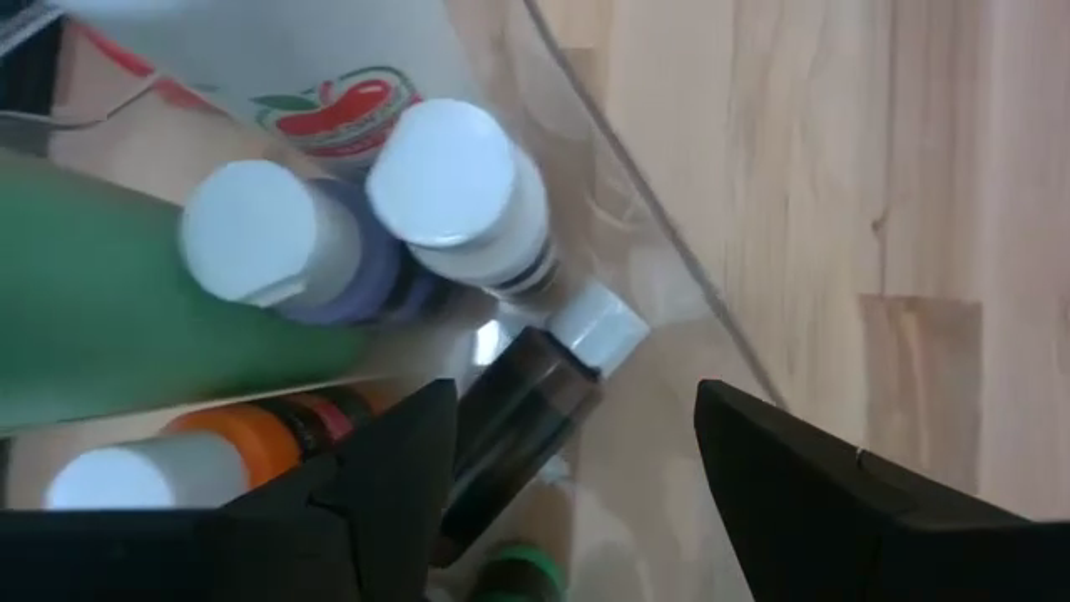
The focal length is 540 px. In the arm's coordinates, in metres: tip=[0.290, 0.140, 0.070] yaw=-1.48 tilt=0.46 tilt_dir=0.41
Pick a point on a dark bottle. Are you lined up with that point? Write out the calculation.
Dark bottle: pixel (529, 400)
Going straight down, the gripper lands at: (605, 380)
Error right in the picture: about -0.020 m
Error up in the picture: about -0.003 m
Picture right, in the arm's axes = (cos(yaw), sin(yaw)) = (cos(-1.48), sin(-1.48)) = (0.091, -0.996)
Picture up, in the arm's axes = (-sin(yaw), cos(yaw)) = (0.996, 0.091)
Move = error right * picture right + error up * picture up = -0.020 * (0.091, -0.996) + (-0.003) * (0.996, 0.091) = (-0.005, 0.020) m
New position = tip + move = (0.290, 0.140) + (-0.005, 0.020) = (0.285, 0.160) m
Length of the move = sqrt((-0.005)^2 + 0.020^2) = 0.021 m
Lined up (within 0.02 m)? 0.021 >= 0.02, so no
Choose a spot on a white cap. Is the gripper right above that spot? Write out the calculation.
White cap: pixel (176, 470)
Going straight down, the gripper lands at: (605, 380)
Error right in the picture: about -0.075 m
Error up in the picture: about -0.012 m
Picture right, in the arm's axes = (cos(yaw), sin(yaw)) = (cos(-1.48), sin(-1.48)) = (0.091, -0.996)
Picture up, in the arm's axes = (-sin(yaw), cos(yaw)) = (0.996, 0.091)
Move = error right * picture right + error up * picture up = -0.075 * (0.091, -0.996) + (-0.012) * (0.996, 0.091) = (-0.019, 0.074) m
New position = tip + move = (0.290, 0.140) + (-0.019, 0.074) = (0.271, 0.214) m
Length of the move = sqrt((-0.019)^2 + 0.074^2) = 0.076 m
Lined up (within 0.02 m)? 0.076 >= 0.02, so no
